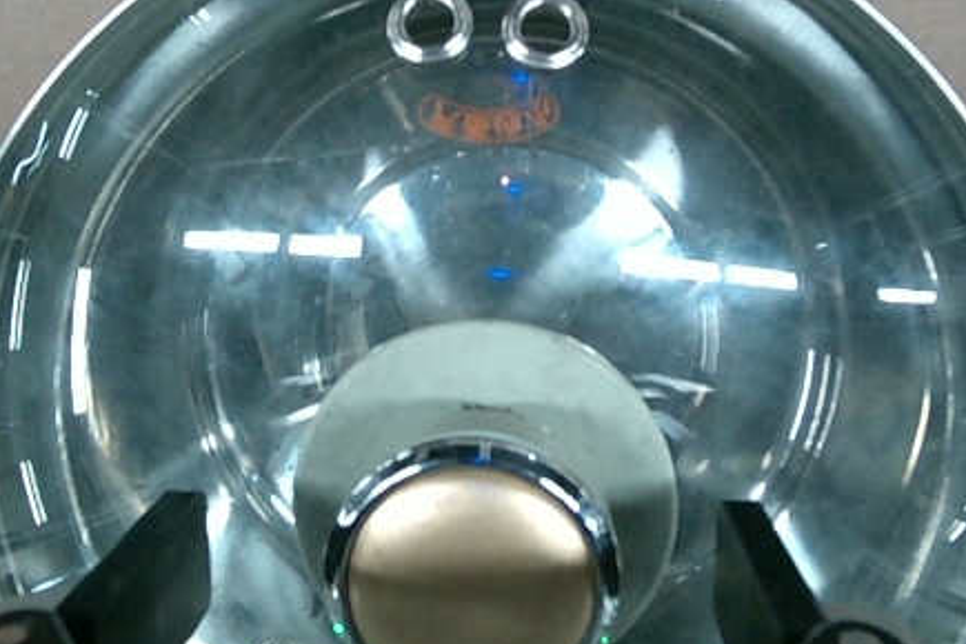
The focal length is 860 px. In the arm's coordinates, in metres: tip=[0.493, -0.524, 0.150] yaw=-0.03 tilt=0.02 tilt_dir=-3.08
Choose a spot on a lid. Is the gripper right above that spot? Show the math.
Lid: at (558, 105)
Spot straight below the gripper: (463, 545)
Offset right in the image ~ 0.021 m
Offset up in the image ~ 0.084 m
Image right, in the arm's axes = (cos(yaw), sin(yaw)) = (cos(-0.03), sin(-0.03)) = (1.000, -0.030)
Image up, in the arm's axes = (-sin(yaw), cos(yaw)) = (0.030, 1.000)
Move = offset right * image right + offset up * image up = 0.021 * (1.000, -0.030) + 0.084 * (0.030, 1.000) = (0.024, 0.083) m
Goal = tip + move = (0.493, -0.524) + (0.024, 0.083) = (0.517, -0.441) m
Distance to move = sqrt(0.024**2 + 0.083**2) = 0.086 m
Lined up (within 0.02 m)? 0.086 >= 0.02, so no
